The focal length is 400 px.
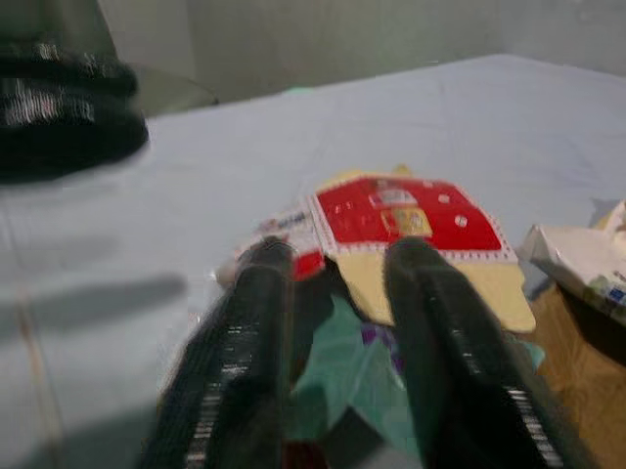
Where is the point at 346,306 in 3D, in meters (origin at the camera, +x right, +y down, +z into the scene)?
(0.012, 0.027, 0.138)

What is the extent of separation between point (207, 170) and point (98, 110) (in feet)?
0.583

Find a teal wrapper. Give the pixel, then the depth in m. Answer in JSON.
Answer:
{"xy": [352, 375], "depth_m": 0.117}

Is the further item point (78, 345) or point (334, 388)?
point (78, 345)

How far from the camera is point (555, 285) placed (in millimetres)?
175

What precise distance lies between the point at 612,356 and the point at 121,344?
0.196m

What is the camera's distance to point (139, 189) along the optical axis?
0.870 ft

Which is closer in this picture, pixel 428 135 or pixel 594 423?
pixel 594 423

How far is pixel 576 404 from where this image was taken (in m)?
0.140

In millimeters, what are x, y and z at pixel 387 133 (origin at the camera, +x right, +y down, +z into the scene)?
(68, -87, 361)

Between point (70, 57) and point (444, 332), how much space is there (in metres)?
0.173

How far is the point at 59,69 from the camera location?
15.5 centimetres

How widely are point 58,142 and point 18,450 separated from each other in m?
0.101

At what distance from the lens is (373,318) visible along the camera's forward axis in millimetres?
125

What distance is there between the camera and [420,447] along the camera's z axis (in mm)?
73

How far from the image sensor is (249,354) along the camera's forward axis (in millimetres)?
61

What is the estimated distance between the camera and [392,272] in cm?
9.9

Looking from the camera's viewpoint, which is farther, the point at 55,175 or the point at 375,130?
the point at 375,130
